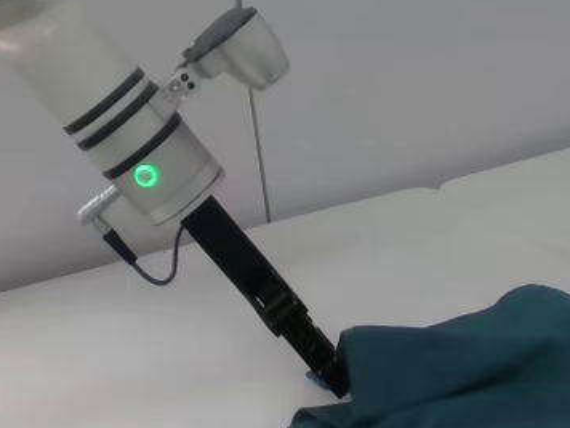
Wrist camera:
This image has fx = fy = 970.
Question: Please tell me whether point (498, 391) or point (60, 236) is farther from the camera. Answer in a sentence.
Answer: I'd go with point (60, 236).

Question: Say the depth of point (322, 113). Answer in a sentence.
Answer: I'd say 90.4 cm.

Question: How far off is point (24, 231) from point (229, 2)? Tell me briefly.
Answer: Looks like 27.0 cm.

Question: distance from camera to point (453, 84)? Tell me briefly.
Answer: Looks like 93.9 cm.

Question: Estimate depth: point (359, 316). Tell me briefly.
Answer: Roughly 72.9 cm.

Question: If I'm looking through this camera, how far away is point (229, 2)? Answer in a sentence.
Answer: Its depth is about 83.4 cm.

